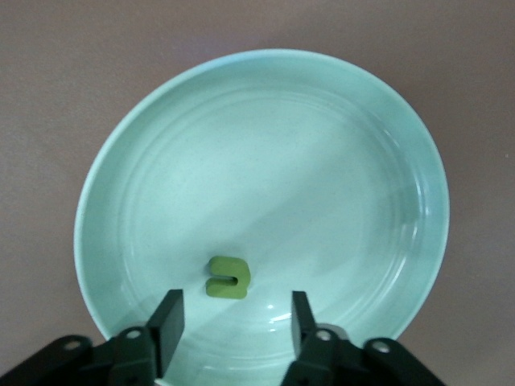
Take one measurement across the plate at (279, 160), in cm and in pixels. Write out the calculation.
Actual size ≈ 18.9 cm
Edge pixels: (80, 287), (435, 147)
Apparent size = √((435 − 80)² + (287 − 147)²) = 382 px
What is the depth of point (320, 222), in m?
0.18
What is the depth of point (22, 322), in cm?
17.5
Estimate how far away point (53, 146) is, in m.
0.15
